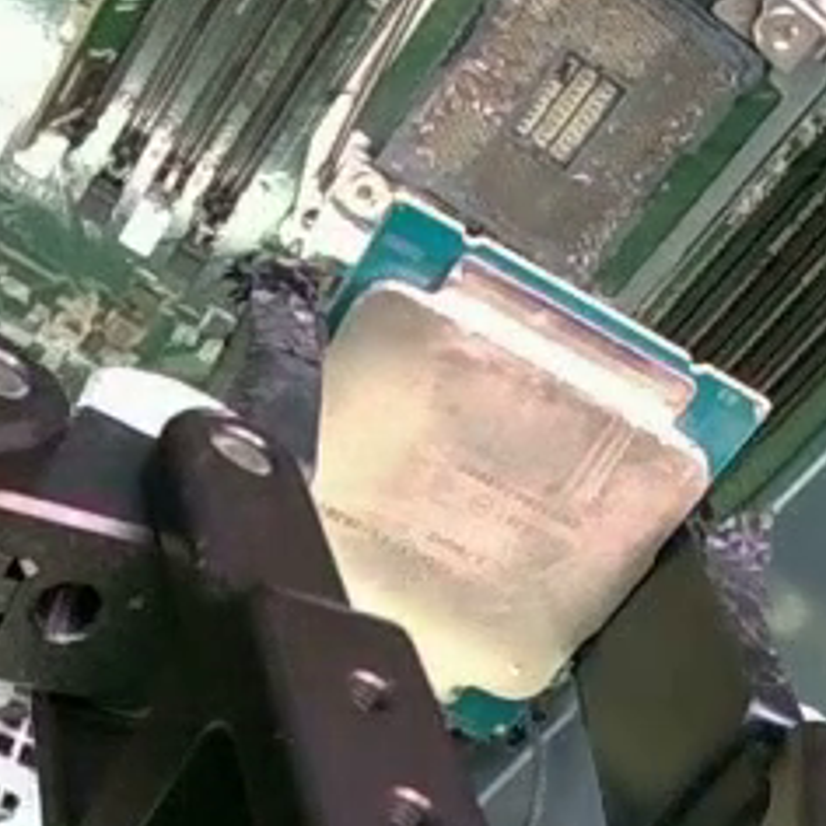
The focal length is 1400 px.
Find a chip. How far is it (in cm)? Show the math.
Location: (593, 78)
Opposite edges: (471, 39), (665, 177)
Apparent size = √((665 − 471)² + (177 − 39)²) = 238 px
Actual size ≈ 4.7 cm
Depth = focal length × actual size / apparent size = 1400 × 4.7 / 238 = 27.6 cm
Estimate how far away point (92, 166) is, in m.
0.268
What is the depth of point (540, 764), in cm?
34.3
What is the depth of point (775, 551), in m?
0.306
